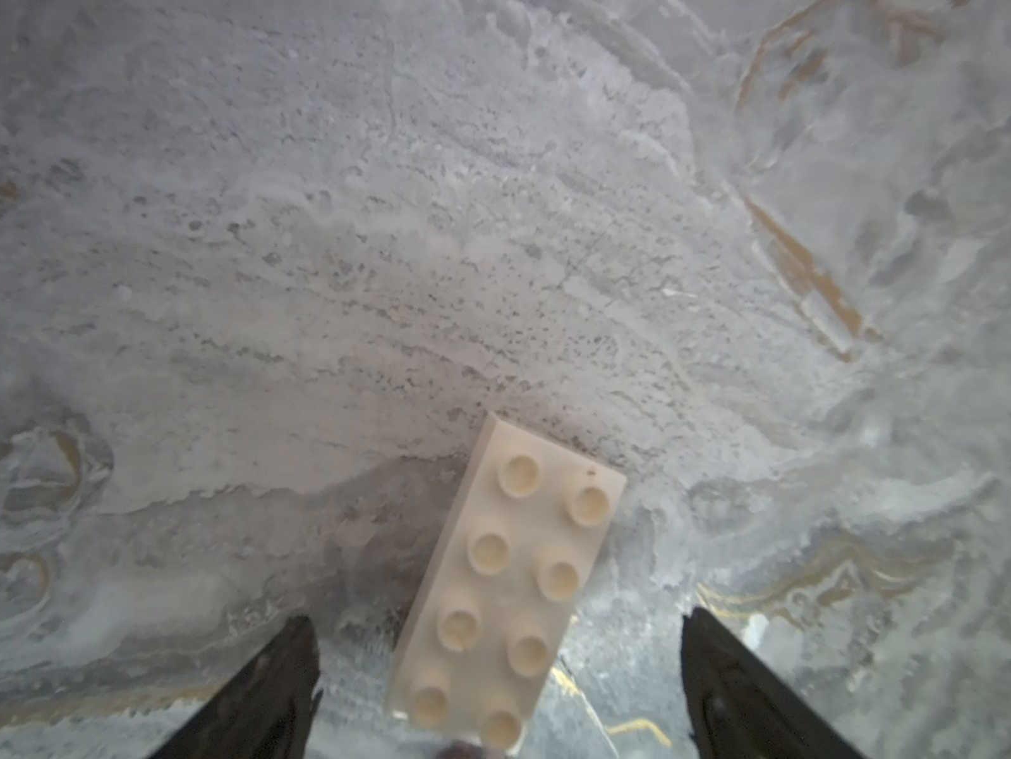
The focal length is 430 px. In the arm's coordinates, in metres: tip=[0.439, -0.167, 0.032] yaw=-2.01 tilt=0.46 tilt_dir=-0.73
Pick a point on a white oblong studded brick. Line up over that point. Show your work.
White oblong studded brick: at (505, 586)
Spot straight below the gripper: (500, 629)
Offset right in the image ≈ 0.001 m
Offset up in the image ≈ 0.010 m
Image right, in the arm's axes = (cos(yaw), sin(yaw)) = (cos(-2.01), sin(-2.01)) = (-0.425, -0.905)
Image up, in the arm's axes = (-sin(yaw), cos(yaw)) = (0.905, -0.425)
Move = offset right * image right + offset up * image up = 0.001 * (-0.425, -0.905) + 0.010 * (0.905, -0.425) = (0.009, -0.005) m
New position = tip + move = (0.439, -0.167) + (0.009, -0.005) = (0.448, -0.172) m
Distance to move = sqrt(0.009^2 + (-0.005)^2) = 0.010 m
Already lined up (within 0.02 m)? 0.010 < 0.02, so yes
